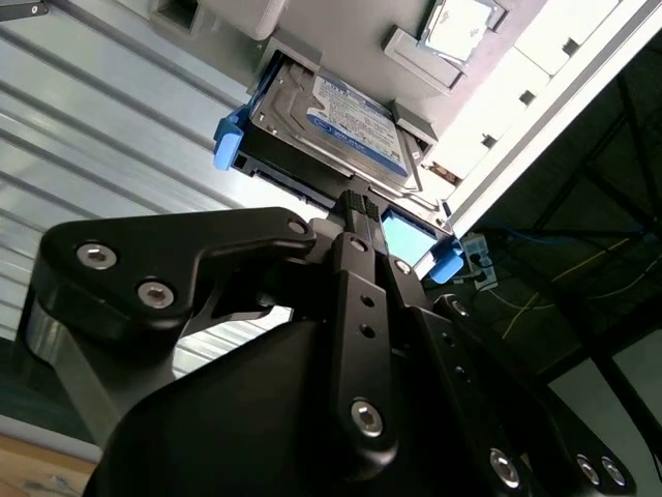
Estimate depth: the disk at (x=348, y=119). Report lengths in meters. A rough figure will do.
Roughly 0.22 m.
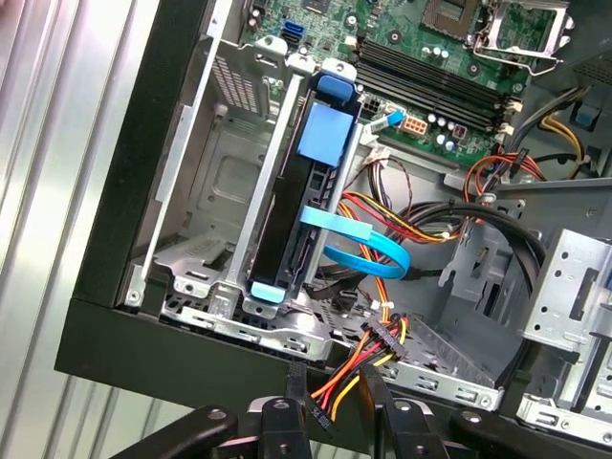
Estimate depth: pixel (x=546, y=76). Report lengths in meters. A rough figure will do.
Roughly 0.32 m.
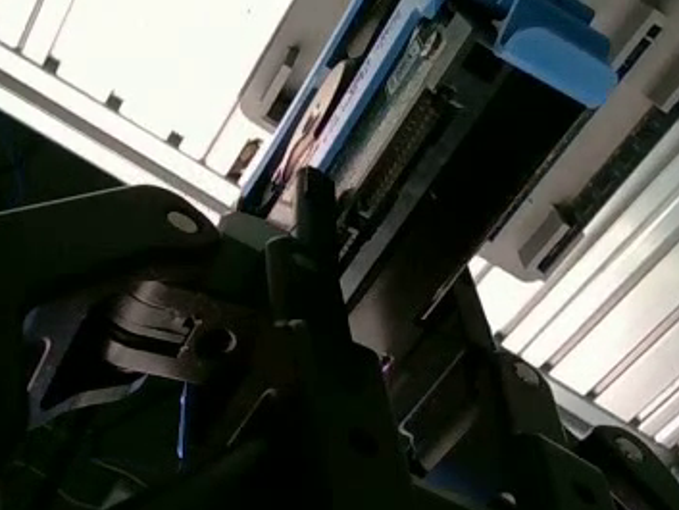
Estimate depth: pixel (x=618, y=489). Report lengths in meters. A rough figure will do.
Roughly 0.12 m.
